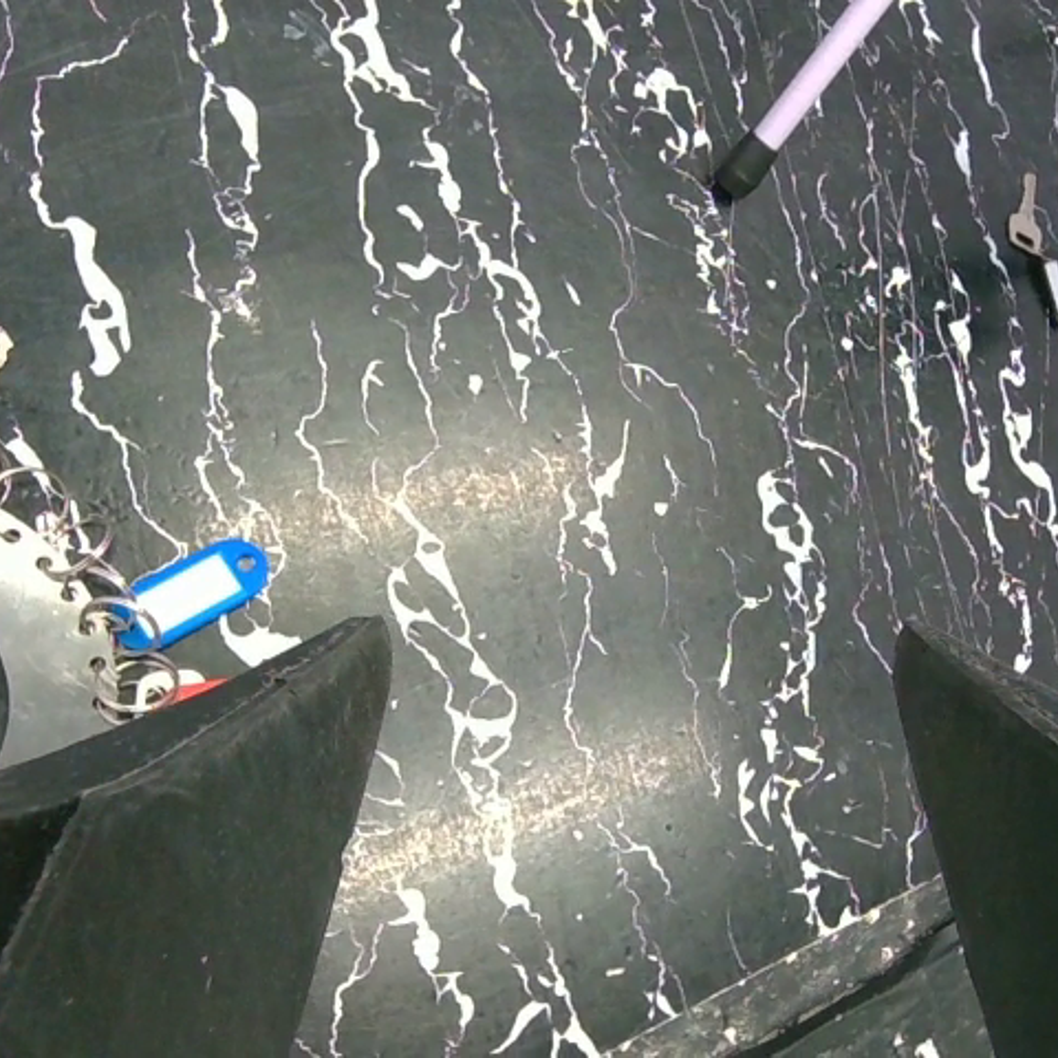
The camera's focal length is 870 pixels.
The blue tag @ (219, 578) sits 11 in from the camera.
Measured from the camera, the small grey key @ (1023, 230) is 19 in away.
